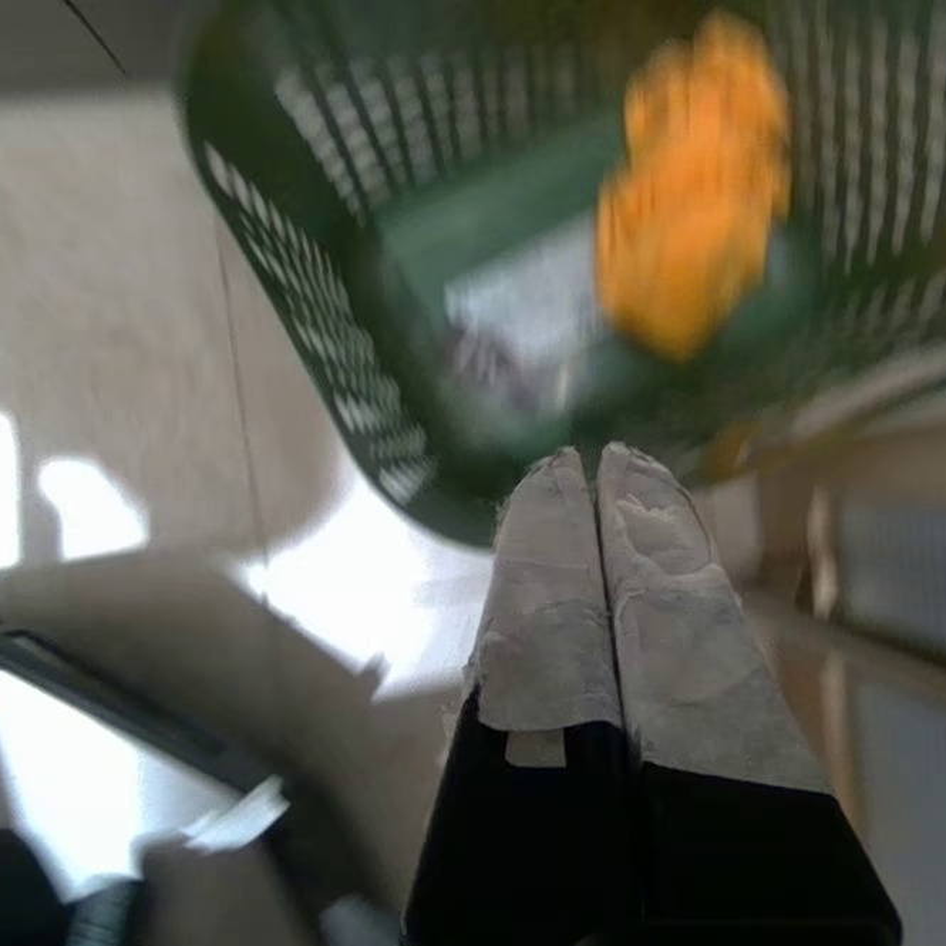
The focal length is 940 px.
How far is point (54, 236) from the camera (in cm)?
65.6
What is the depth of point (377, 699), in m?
0.694
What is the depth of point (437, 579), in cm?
69.0
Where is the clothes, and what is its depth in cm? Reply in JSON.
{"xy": [697, 185], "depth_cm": 62.5}
